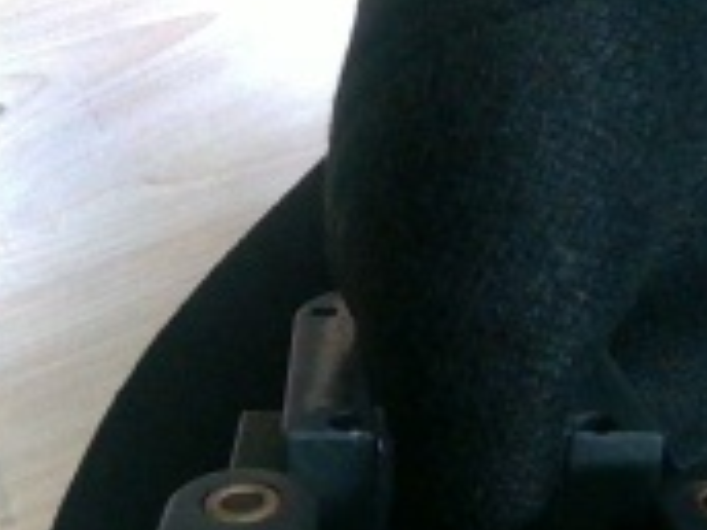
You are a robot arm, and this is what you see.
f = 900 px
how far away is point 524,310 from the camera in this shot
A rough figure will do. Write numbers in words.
Eight centimetres
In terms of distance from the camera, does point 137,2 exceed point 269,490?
Yes
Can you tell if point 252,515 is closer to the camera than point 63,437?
Yes
